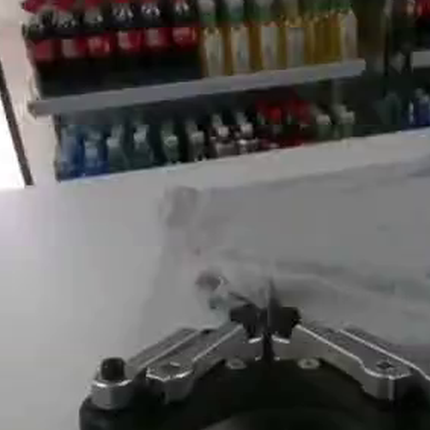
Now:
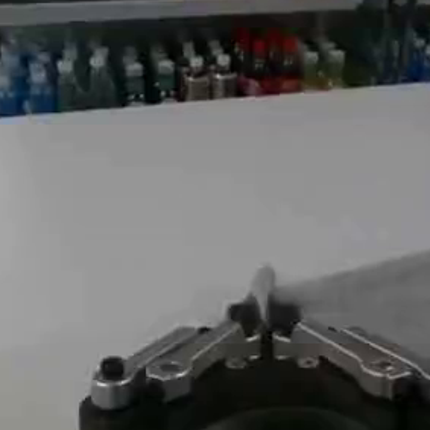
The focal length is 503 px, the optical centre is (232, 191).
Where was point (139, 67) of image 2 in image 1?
[174, 139]
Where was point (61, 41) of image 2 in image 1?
[110, 122]
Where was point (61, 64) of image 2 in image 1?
[110, 141]
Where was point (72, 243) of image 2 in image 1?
[103, 249]
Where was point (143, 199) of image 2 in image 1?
[149, 223]
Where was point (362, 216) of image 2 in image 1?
[289, 225]
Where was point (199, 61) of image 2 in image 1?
[225, 130]
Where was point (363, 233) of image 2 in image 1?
[287, 235]
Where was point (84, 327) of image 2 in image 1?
[106, 289]
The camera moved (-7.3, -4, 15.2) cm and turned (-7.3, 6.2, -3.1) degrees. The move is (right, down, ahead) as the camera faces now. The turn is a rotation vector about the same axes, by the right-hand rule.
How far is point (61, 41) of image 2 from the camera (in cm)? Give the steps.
Match in image 1: (110, 122)
Lens distortion: small
With the camera's turn undone = (110, 122) rotated by (7.3, -6.2, 3.1) degrees = (52, 43)
Shift in x = 52 - 61 = -9 px, too small to triangulate
Depth by eye ≈ 124.3 cm
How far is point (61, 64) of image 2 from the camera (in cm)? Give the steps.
Match in image 1: (110, 141)
Lens distortion: small
With the camera's turn undone = (110, 141) rotated by (7.3, -6.2, 3.1) degrees = (52, 64)
Shift in x = 52 - 61 = -9 px, too small to triangulate
Depth by eye ≈ 111.7 cm
